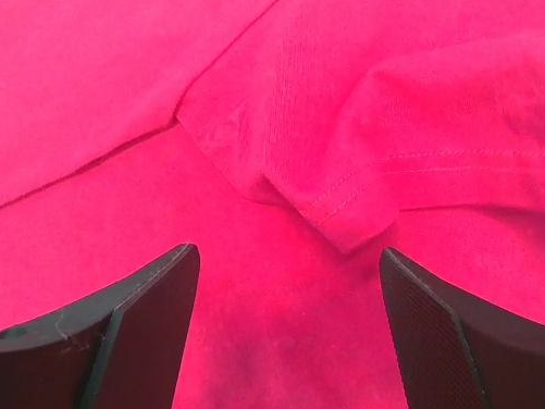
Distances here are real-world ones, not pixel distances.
Operator: Report the point-to-point distance between the spot at pixel [282, 333] and the spot at pixel [114, 244]. Answer in a sentence.
Robot: From the spot at pixel [282, 333] to the spot at pixel [114, 244] it is 8.6 centimeters.
Operator: Tell me the distance from the viewpoint to the spot at pixel [428, 75]. Answer in a sentence.
Robot: From the lens, the spot at pixel [428, 75] is about 15.8 centimeters away.
Operator: Is the gap between the camera and the spot at pixel [114, 244] smaller than 15 centimeters? Write 1 for yes and 0 for no.
Robot: 0
Operator: So how far away from us is the spot at pixel [330, 36] in this picture? Answer in a sentence.
Robot: In this image, the depth of the spot at pixel [330, 36] is roughly 18.3 centimeters.
Operator: Estimate the true distance between the spot at pixel [330, 36] and the spot at pixel [454, 245]. Answer in a sentence.
Robot: The distance from the spot at pixel [330, 36] to the spot at pixel [454, 245] is 10.3 centimeters.
Operator: The spot at pixel [419, 53] — depth? Answer in a sentence.
Robot: In this image, the depth of the spot at pixel [419, 53] is roughly 17.2 centimeters.
